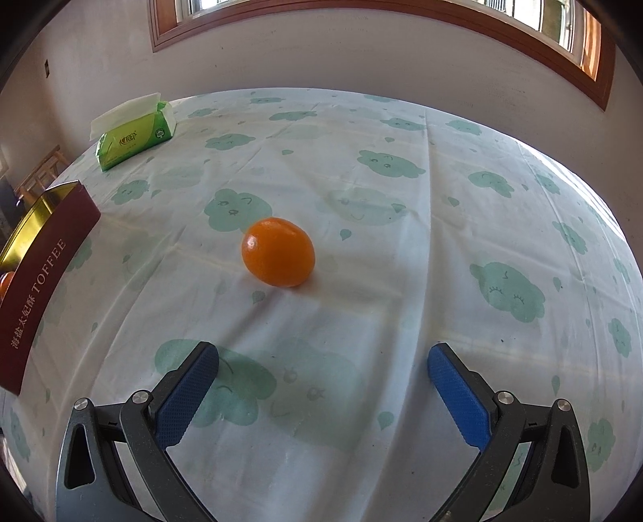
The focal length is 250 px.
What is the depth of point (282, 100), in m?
0.347
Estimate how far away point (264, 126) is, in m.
0.273
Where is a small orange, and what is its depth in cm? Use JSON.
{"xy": [277, 252], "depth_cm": 11.7}
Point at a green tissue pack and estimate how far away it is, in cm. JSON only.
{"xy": [144, 122], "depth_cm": 23.9}
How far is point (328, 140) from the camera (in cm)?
24.2
